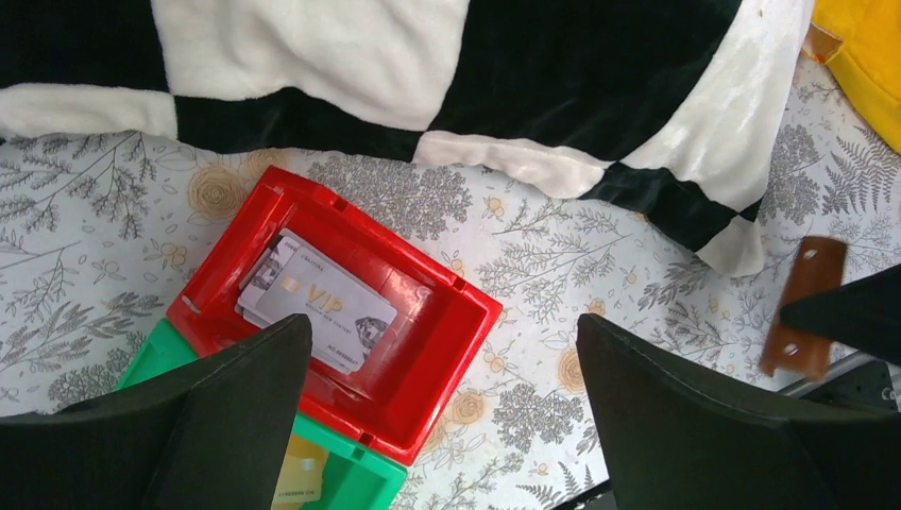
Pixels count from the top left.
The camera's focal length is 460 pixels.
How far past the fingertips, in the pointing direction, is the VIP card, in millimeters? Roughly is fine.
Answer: 105 mm
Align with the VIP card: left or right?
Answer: left
